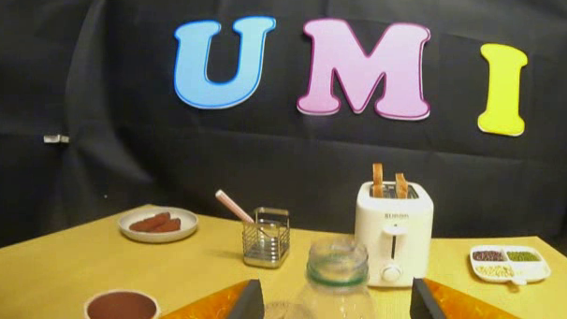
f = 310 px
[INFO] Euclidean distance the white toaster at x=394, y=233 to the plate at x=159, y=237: 0.460 m
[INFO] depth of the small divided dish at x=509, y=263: 0.422 m
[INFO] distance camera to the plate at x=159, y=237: 0.586 m
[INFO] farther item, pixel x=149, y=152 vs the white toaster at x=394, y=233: pixel x=149, y=152
